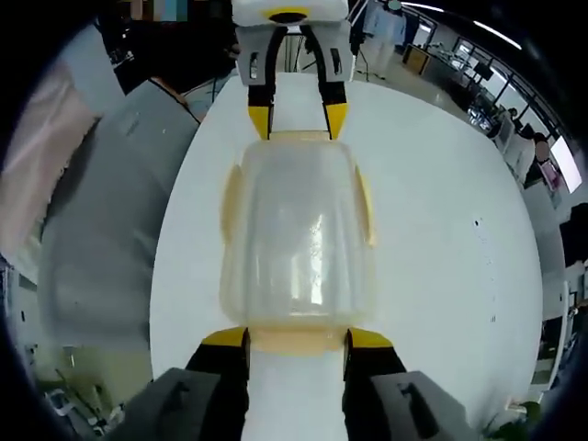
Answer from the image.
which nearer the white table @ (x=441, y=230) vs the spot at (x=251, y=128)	the white table @ (x=441, y=230)
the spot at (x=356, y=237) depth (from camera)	7.5 inches
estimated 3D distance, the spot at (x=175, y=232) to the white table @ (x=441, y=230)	16.7 inches
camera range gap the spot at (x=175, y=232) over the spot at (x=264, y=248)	2.0 inches
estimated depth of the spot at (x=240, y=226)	7.7 inches
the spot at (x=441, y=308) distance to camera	8.5 inches
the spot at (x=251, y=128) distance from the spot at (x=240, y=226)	9.1 inches
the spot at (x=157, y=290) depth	8.2 inches
